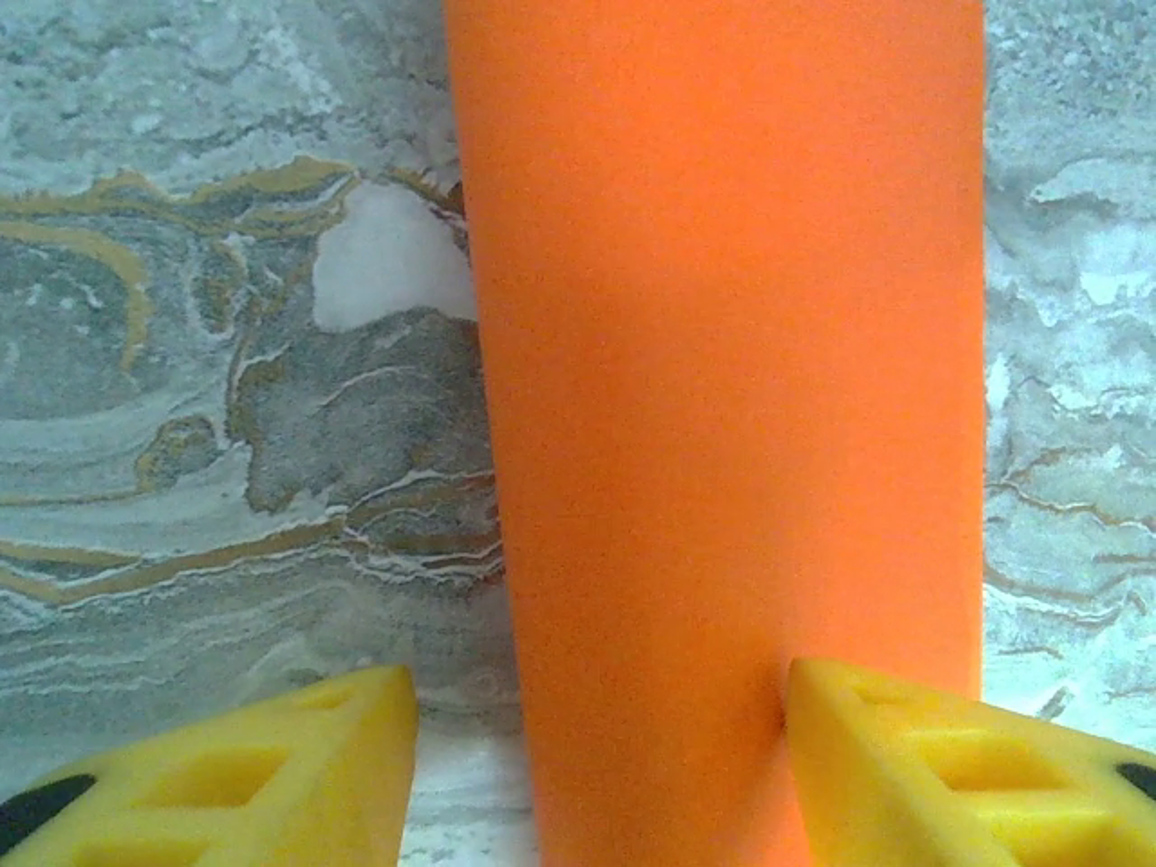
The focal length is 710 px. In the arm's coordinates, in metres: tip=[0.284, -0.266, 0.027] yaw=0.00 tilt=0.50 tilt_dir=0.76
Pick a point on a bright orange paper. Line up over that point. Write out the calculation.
Bright orange paper: pixel (725, 197)
Going straight down, the gripper lands at: (596, 701)
Error right in the image ~ 0.014 m
Error up in the image ~ 0.064 m
Image right, in the arm's axes = (cos(yaw), sin(yaw)) = (cos(0.00), sin(0.00)) = (1.000, 0.000)
Image up, in the arm's axes = (-sin(yaw), cos(yaw)) = (0.000, 1.000)
Move = error right * image right + error up * image up = 0.014 * (1.000, 0.000) + 0.064 * (0.000, 1.000) = (0.014, 0.064) m
New position = tip + move = (0.284, -0.266) + (0.014, 0.064) = (0.298, -0.202) m
Distance to move = sqrt(0.014**2 + 0.064**2) = 0.066 m
Already lined up (within 0.02 m)? 0.066 >= 0.02, so no
